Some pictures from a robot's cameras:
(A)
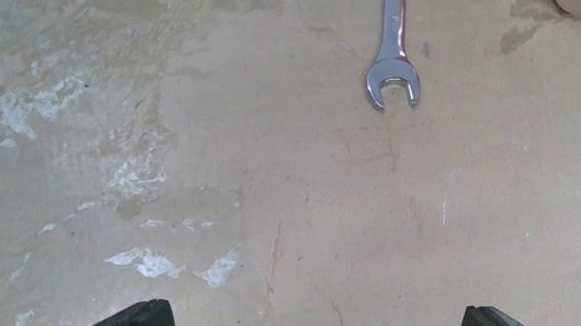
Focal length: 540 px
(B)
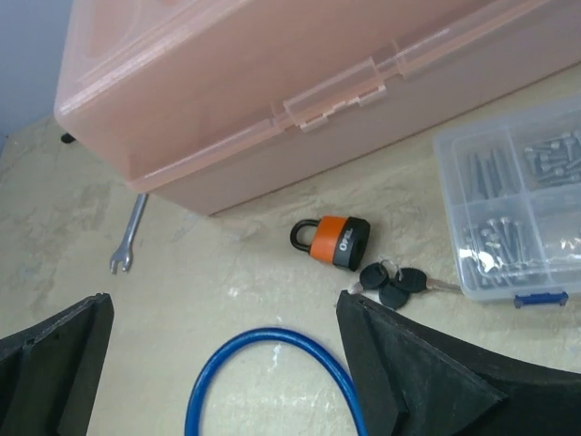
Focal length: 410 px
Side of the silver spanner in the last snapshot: left.
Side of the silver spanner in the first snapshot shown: right.
